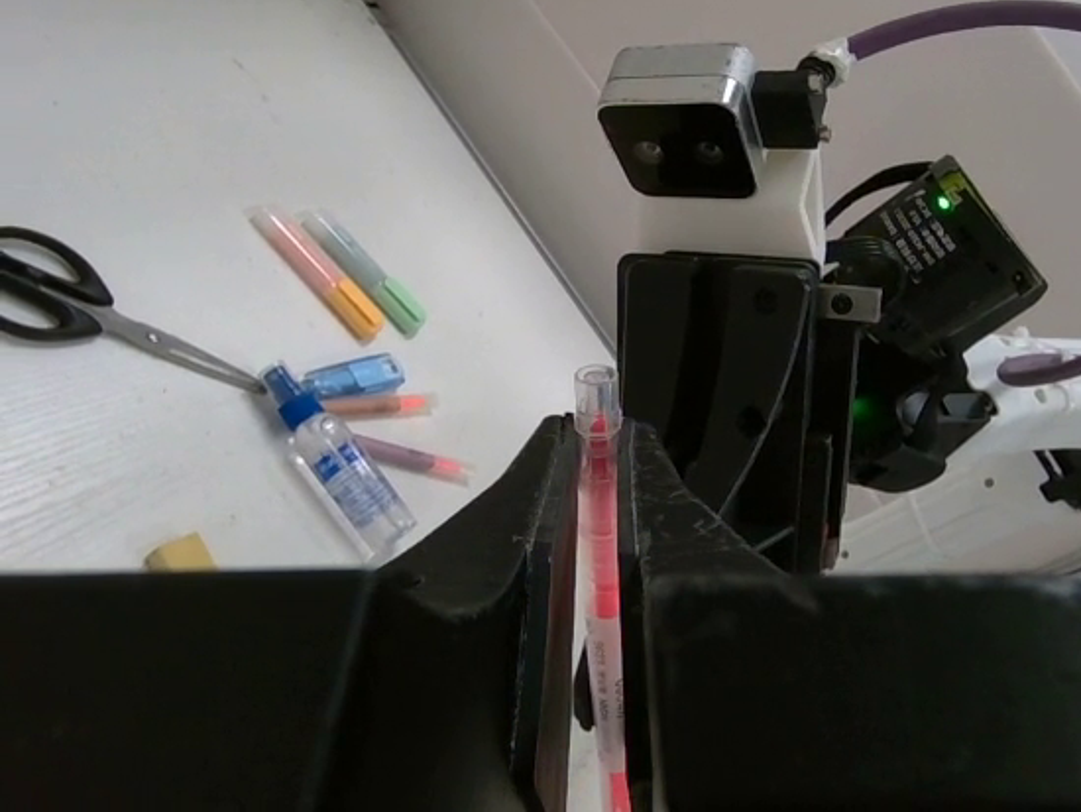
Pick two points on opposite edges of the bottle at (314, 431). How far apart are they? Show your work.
Real span: about 12.9 cm
Edges: (268, 368), (394, 541)
Apparent span = sqrt((394 - 268)^2 + (541 - 368)^2) = 214 px
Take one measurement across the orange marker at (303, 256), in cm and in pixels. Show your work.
Real span: about 12.2 cm
Edges: (257, 209), (378, 333)
Apparent span = sqrt((378 - 257)^2 + (333 - 209)^2) = 173 px
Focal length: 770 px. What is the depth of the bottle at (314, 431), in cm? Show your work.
Depth = focal length * real span / apparent span = 770 * 12.9 / 214 = 46.4 cm
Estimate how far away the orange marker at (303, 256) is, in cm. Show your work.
Depth = focal length * real span / apparent span = 770 * 12.2 / 173 = 54.3 cm
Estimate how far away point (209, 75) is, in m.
0.59
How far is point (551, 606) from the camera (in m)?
0.08
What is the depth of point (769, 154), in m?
0.23
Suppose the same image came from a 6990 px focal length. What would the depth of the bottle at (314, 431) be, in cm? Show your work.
Depth = focal length * real span / apparent span = 6990 * 12.9 / 214 = 421.4 cm
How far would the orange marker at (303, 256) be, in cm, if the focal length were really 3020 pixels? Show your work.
Depth = focal length * real span / apparent span = 3020 * 12.2 / 173 = 213.0 cm
